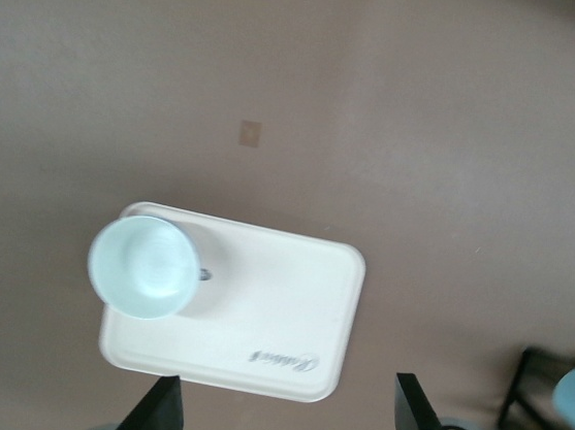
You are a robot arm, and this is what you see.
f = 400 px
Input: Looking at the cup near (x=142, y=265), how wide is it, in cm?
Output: Roughly 12.0 cm.
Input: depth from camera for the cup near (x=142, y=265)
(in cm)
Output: Approximately 47.8 cm.
